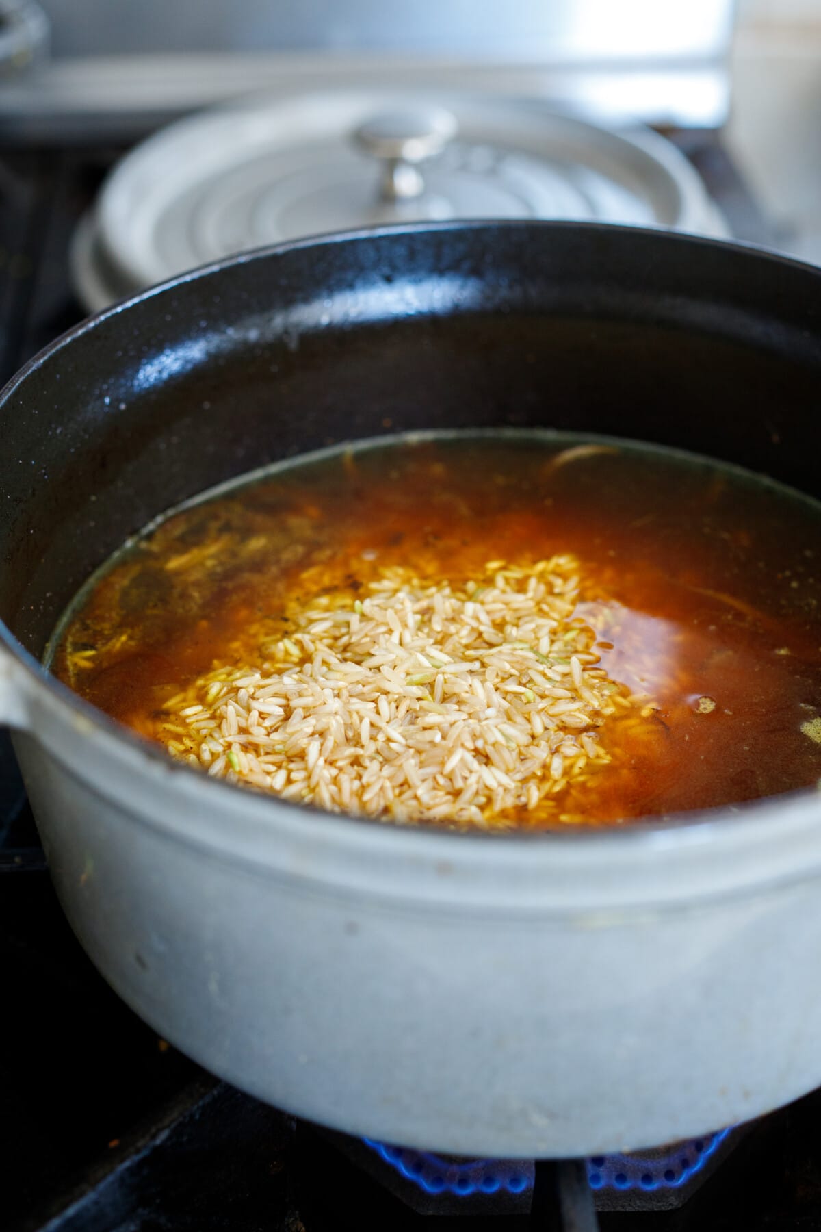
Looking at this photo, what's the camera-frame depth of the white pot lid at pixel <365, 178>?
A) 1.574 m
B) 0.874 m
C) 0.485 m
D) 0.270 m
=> B)
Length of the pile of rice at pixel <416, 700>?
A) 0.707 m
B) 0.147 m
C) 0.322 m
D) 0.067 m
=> B)
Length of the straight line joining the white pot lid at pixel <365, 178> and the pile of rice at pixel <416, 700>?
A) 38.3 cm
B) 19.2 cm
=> A)
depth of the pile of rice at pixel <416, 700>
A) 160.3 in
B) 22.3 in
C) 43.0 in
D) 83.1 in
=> B)
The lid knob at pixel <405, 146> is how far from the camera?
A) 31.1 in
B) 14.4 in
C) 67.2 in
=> A)
